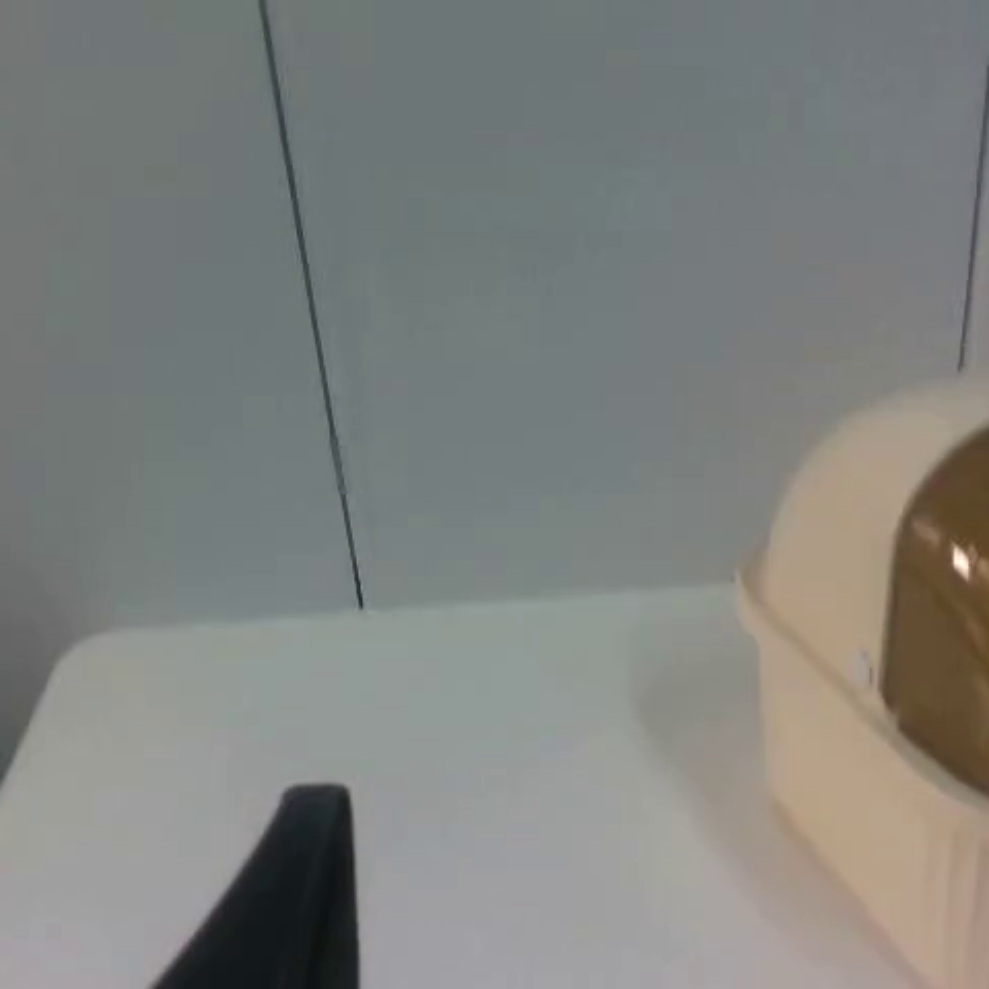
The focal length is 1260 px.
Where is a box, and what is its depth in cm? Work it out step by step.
Position in the image: (870, 703)
Edge pixels: (885, 400), (885, 934)
Apparent span = 934 - 400 = 534 px
Physical span ≈ 24.6 cm
Distance = focal length × physical span / apparent span = 1260 × 24.6 / 534 = 58.0 cm
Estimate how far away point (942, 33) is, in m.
0.693
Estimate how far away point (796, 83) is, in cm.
70.9
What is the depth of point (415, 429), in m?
0.825
